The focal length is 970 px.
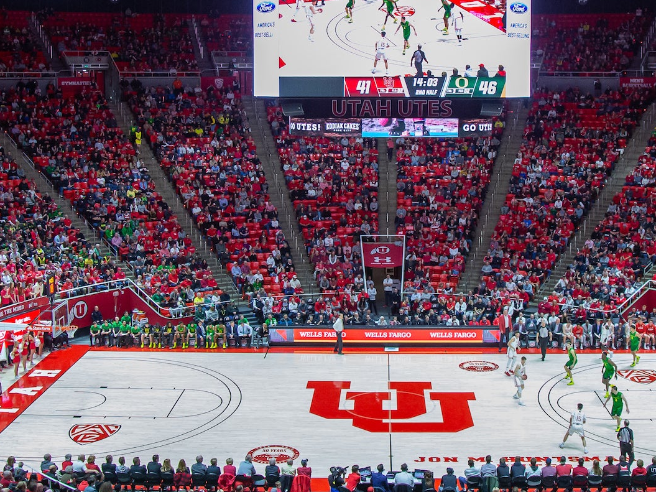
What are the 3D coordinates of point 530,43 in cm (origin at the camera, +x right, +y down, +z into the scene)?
(603, -604, 2851)

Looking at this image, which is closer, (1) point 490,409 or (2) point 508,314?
(1) point 490,409

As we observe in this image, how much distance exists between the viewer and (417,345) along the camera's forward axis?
3290cm

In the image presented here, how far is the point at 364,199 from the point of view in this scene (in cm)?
4016

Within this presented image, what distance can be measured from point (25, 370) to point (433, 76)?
48.7 feet

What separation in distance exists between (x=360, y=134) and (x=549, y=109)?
62.8 feet

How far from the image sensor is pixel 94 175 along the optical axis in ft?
131

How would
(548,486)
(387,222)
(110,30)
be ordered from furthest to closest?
1. (110,30)
2. (387,222)
3. (548,486)

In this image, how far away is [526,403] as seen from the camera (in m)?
26.1

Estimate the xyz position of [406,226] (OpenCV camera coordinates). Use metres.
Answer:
(3.19, -0.78, 39.03)

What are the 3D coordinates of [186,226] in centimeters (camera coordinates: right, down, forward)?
(-563, -78, 3889)

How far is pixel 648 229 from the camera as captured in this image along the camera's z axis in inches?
1486

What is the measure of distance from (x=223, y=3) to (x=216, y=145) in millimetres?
11283

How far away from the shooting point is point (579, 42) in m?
48.9

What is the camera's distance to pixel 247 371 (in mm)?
29619

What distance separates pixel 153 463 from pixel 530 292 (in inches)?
764

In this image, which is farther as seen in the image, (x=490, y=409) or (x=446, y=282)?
(x=446, y=282)

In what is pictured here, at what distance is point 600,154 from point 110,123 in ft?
71.4

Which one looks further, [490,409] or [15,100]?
[15,100]

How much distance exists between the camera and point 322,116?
29430 mm

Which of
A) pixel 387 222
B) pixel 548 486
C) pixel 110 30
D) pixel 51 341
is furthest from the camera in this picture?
pixel 110 30

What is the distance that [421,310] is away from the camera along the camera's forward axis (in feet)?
111

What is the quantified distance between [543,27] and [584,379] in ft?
86.9
